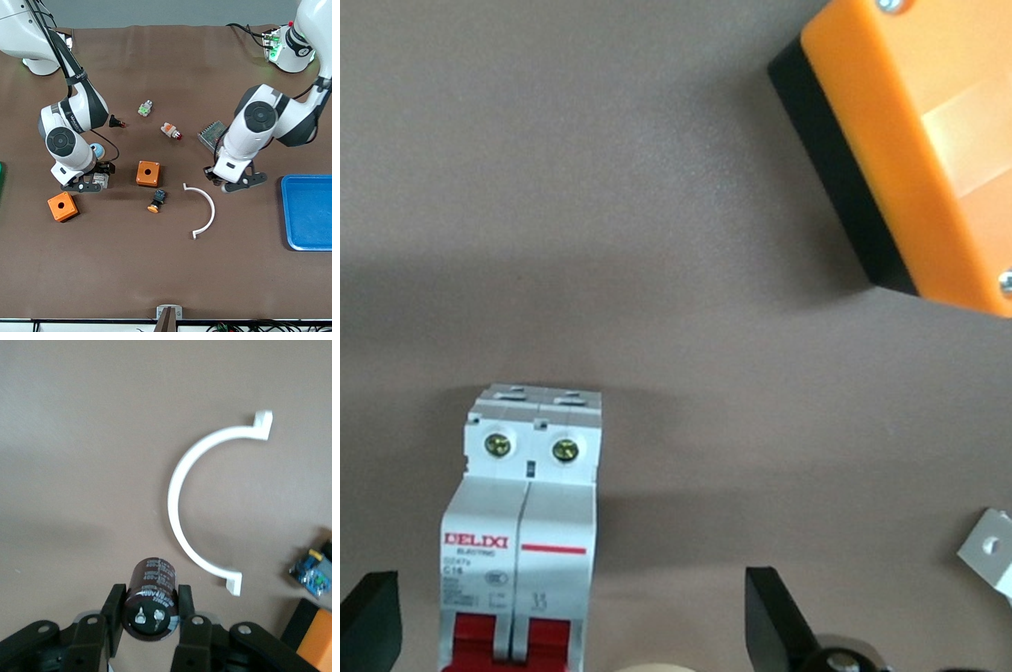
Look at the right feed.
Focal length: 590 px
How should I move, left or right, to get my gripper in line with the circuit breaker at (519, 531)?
left
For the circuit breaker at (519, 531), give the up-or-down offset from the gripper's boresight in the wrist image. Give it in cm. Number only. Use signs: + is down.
-2.4
